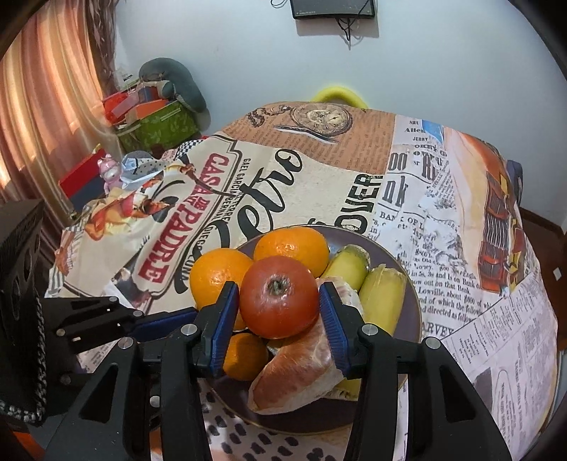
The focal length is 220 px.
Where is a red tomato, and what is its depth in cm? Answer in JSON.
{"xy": [278, 288], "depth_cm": 10.8}
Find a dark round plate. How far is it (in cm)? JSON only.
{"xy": [325, 415], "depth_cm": 11.2}
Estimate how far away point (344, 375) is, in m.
0.065
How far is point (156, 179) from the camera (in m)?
0.304
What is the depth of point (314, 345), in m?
0.112
